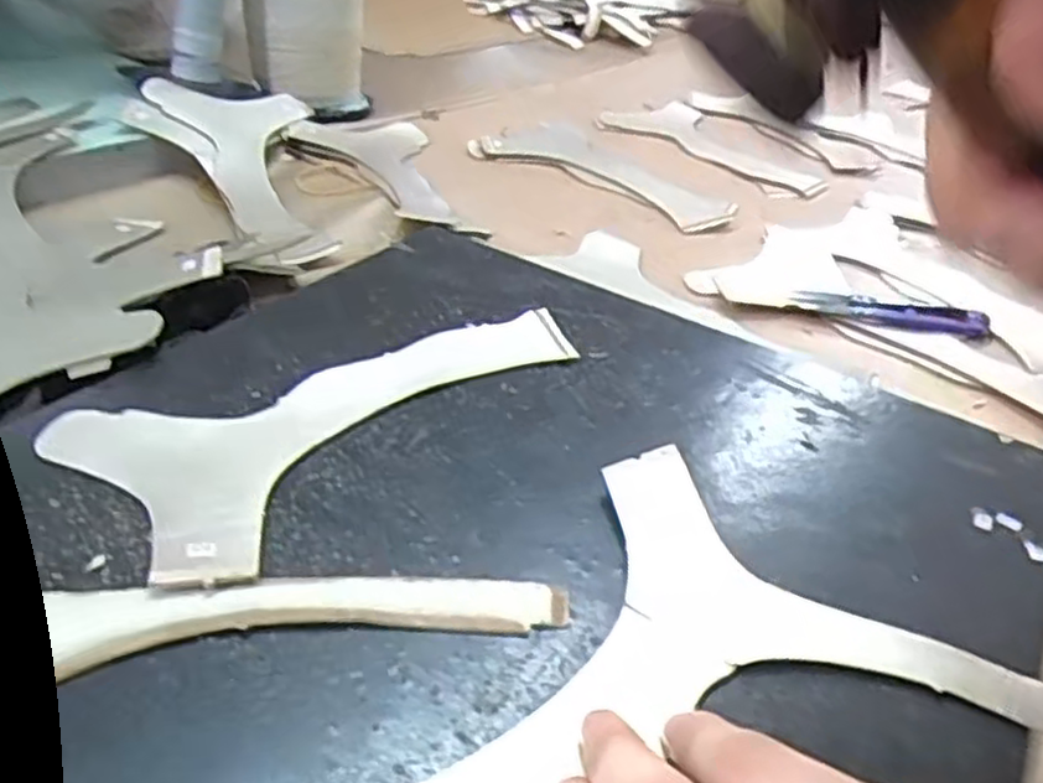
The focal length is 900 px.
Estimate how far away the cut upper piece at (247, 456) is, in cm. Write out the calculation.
Edge pixels: (44, 460), (574, 347)
Physical span ≈ 19.3 cm
Apparent span = √((574 - 44)² + (460 - 347)²) = 542 px
Depth = focal length · physical span / apparent span = 900 · 19.3 / 542 = 32.0 cm
